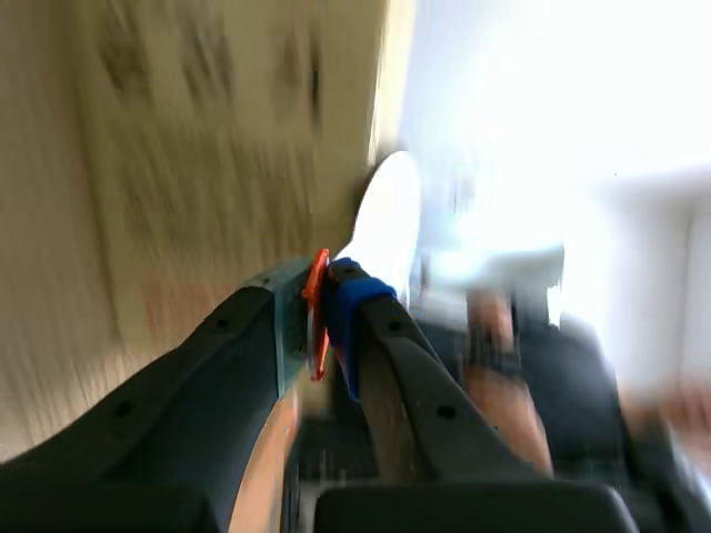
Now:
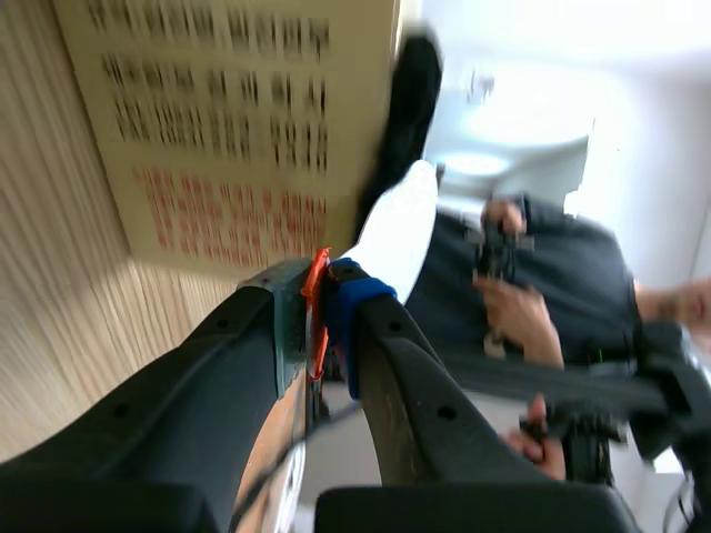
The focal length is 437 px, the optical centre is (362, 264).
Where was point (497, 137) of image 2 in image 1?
[479, 242]
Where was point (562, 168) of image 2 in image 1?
[543, 272]
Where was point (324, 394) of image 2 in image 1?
[302, 505]
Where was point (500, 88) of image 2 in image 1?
[482, 195]
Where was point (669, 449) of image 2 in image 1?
out of view
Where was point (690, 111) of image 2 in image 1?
[656, 223]
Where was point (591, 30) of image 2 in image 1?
[560, 151]
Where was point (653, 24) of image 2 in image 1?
[613, 148]
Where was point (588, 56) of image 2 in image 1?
[559, 172]
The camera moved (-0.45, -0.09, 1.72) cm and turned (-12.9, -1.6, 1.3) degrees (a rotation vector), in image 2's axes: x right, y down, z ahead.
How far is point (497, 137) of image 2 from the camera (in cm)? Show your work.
In image 1: (479, 242)
Lens distortion: small
Corrected for the turn = (479, 242) rotated by (12.9, 1.6, -1.3) degrees = (495, 137)
Parallax in x = 495 - 497 = -2 px, too small to triangulate
Depth: about 272.4 cm
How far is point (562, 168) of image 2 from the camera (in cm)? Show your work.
In image 1: (543, 272)
Lens distortion: small
Corrected for the turn = (543, 272) rotated by (12.9, 1.6, -1.3) degrees = (561, 167)
Parallax in x = 561 - 562 = -1 px, too small to triangulate
Depth: about 270.8 cm
